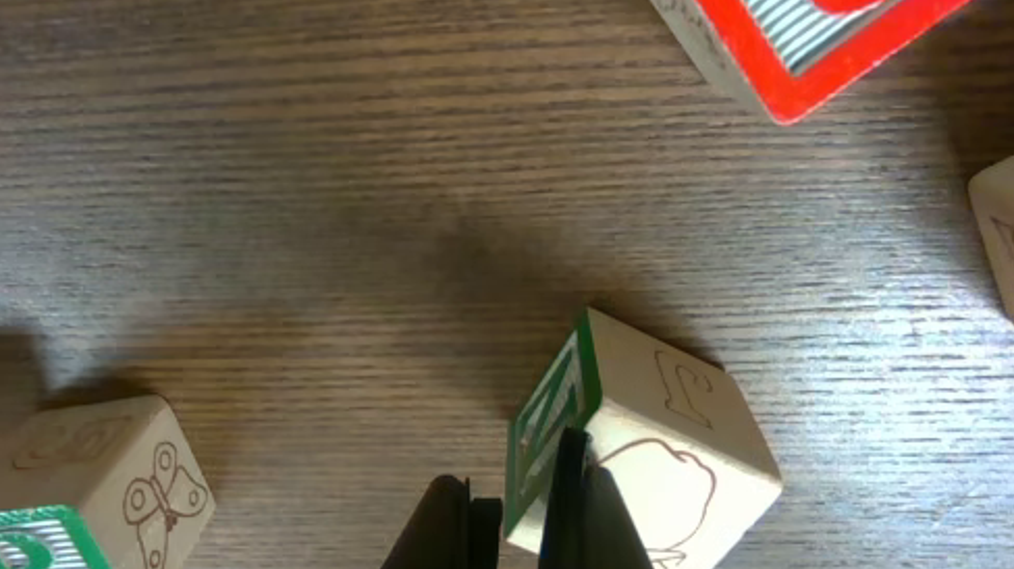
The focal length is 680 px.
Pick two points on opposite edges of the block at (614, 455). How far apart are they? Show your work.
Real span ≈ 4.2 cm
Opposite edges: (522, 411), (754, 522)
Span in pixels = sqrt((754 - 522)^2 + (522 - 411)^2) = 257 px
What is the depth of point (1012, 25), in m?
0.097
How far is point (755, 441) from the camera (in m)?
0.108
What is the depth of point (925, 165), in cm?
10.6
